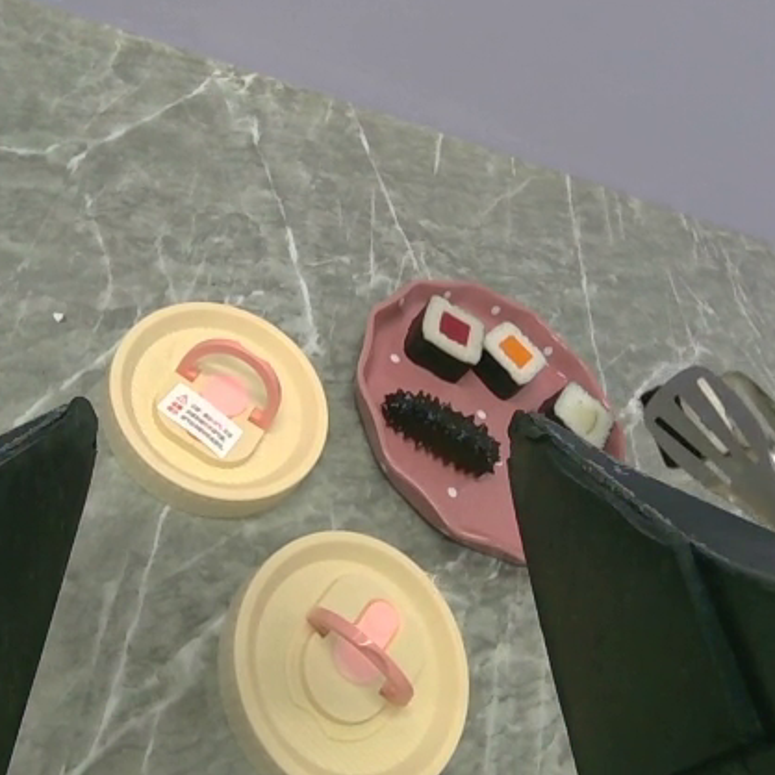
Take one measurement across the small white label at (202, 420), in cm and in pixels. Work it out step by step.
Physical size ≈ 4.0 cm
Opposite edges: (168, 394), (235, 445)
Apparent size = sqrt((235 - 168)^2 + (445 - 394)^2) = 84 px
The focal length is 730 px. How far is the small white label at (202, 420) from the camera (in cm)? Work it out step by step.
Distance from the camera = focal length * physical size / apparent size = 730 * 4.0 / 84 = 34.8 cm
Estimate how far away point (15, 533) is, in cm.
11.4
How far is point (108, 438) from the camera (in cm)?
34.3
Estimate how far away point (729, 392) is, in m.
0.33
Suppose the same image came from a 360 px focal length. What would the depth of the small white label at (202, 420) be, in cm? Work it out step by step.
Distance from the camera = focal length * physical size / apparent size = 360 * 4.0 / 84 = 17.1 cm
